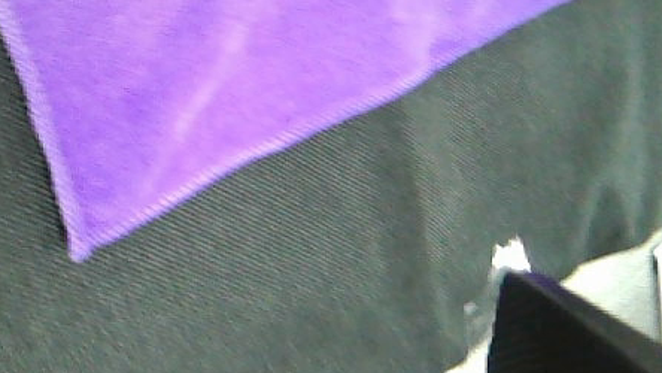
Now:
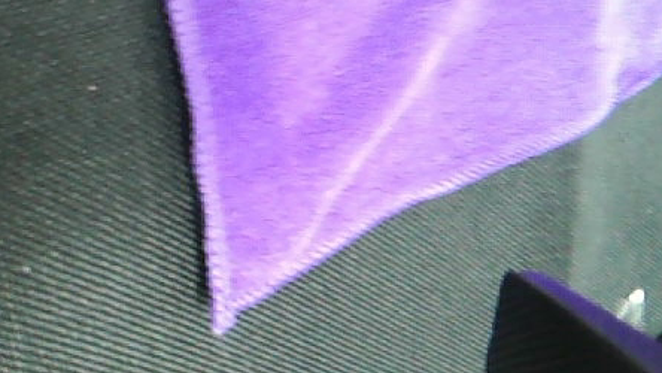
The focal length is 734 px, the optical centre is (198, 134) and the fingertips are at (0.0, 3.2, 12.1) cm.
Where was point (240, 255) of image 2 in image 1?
[89, 200]
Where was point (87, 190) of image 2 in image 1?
out of view
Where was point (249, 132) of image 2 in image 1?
[81, 103]
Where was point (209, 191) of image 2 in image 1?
[52, 149]
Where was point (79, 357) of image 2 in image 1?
out of view
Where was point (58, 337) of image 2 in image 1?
out of view
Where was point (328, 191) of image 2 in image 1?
[162, 148]
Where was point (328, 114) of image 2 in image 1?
[150, 87]
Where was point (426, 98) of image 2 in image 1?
[242, 72]
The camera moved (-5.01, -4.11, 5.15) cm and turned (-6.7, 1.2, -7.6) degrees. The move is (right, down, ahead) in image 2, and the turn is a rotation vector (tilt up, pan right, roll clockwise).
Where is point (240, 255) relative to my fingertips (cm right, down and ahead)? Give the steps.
In image 1: (89, 200)
Lens distortion: small
Corrected for the turn = (89, 200) rotated by (6.7, -1.2, 7.6) degrees = (71, 98)
Disparity in x = 71 - 240 = -169 px
Pixels from centre = 71 - 198 = -127 px
Depth = (focal length × move right - pixels from centre × move ahead) / disparity = (734 × (-5.01) - (-127) × 5.15) / (-169) = (-3677.34 - (-654.05)) / (-169) = -3023.29 / (-169) = 17.9 cm
Right of the camera = (x - centre x) × depth / focal length = (240 - 198) × 17.9 / 734 = 1.0 cm
Down from the camera = (y - centre y) × depth / focal length = (255 - 134) × 17.9 / 734 = 3.0 cm
From the fingertips = (right, down, depth) - fingertips = (1.0, 3.0, 17.9) - (0.0, 3.2, 12.1) = (1.0, -0.2, 5.8) cm
Between the fingers? no
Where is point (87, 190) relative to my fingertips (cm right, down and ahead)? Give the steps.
In image 1: out of view, so can't triangulate
Depth by eye ≈ 15.4 cm
Right of the camera = (x - centre x) × depth / focal length = (87 - 198) × 15.4 / 734 = -2.3 cm
Down from the camera = (y - centre y) × depth / focal length = (190 - 134) × 15.4 / 734 = 1.2 cm
From the fingertips = (right, down, depth) - fingertips = (-2.3, 1.2, 15.4) - (0.0, 3.2, 12.1) = (-2.3, -2.0, 3.3) cm
Between the fingers? no
